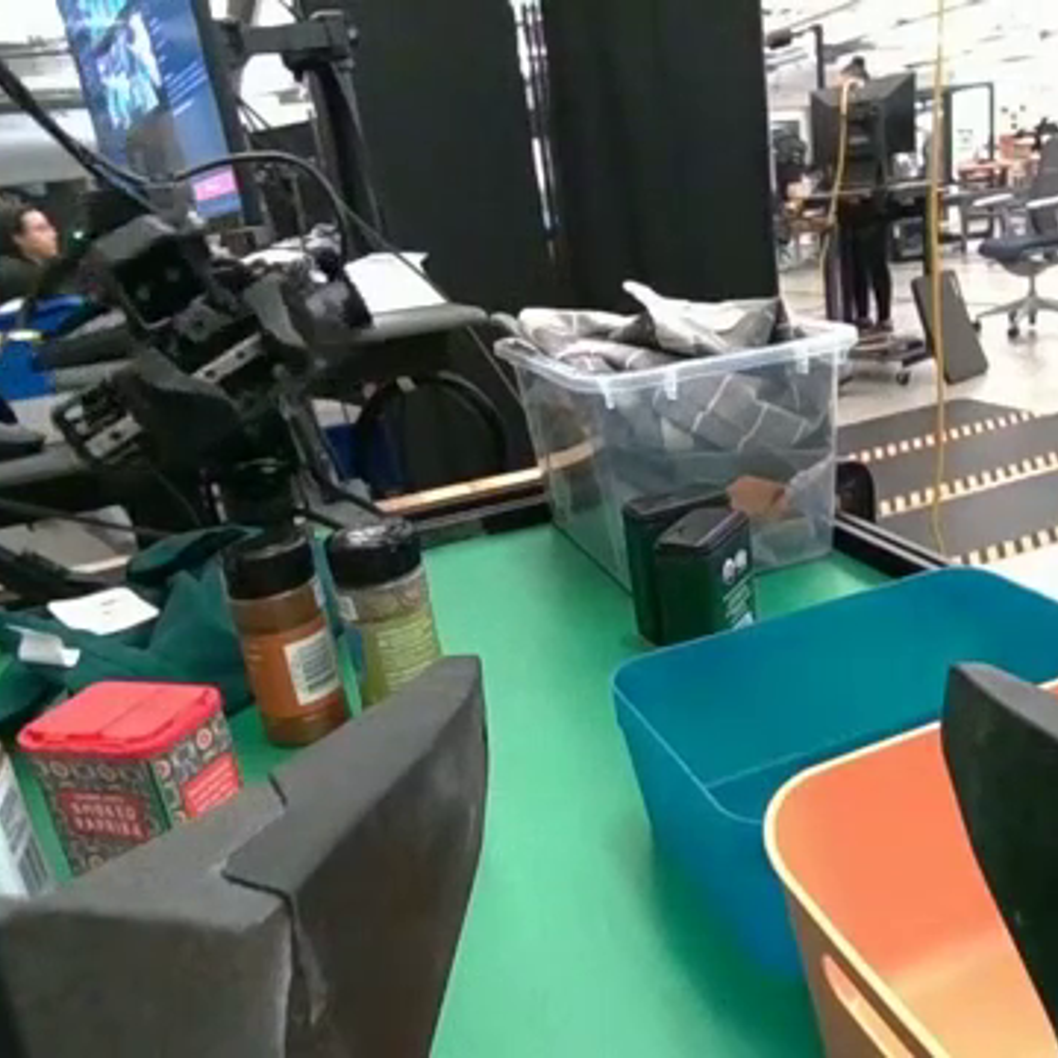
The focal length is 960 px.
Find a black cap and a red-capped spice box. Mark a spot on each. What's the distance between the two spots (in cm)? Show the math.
Black cap: at (374, 553), depth: about 45.0 cm
Red-capped spice box: at (127, 750), depth: about 34.3 cm
Gap in the image plane: about 9.2 cm
Depth gap = 45.0 - 34.3 = 10.7 cm
Distance = sqrt(gap in the image plane^2 + depth gap^2) = sqrt(9.2^2 + 10.7^2) = 14.1 cm
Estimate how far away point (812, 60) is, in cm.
464.5
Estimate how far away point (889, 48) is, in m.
4.679
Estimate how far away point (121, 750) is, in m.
0.344
